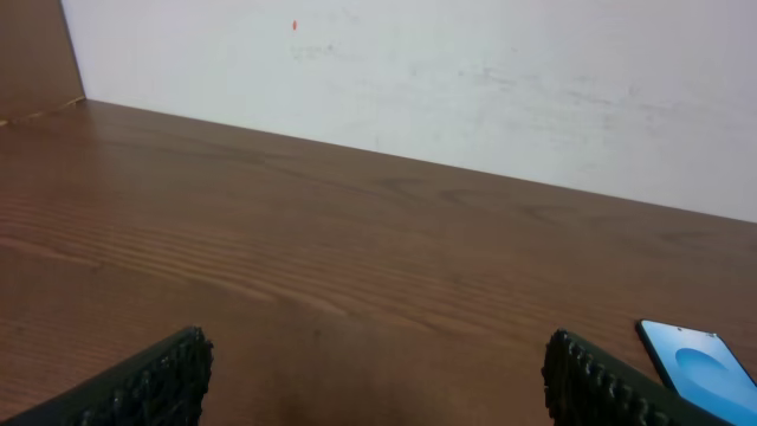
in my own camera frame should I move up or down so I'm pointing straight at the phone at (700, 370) down
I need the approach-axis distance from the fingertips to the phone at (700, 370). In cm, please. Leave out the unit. 15.5
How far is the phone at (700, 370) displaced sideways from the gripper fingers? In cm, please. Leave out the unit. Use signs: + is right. 26.4
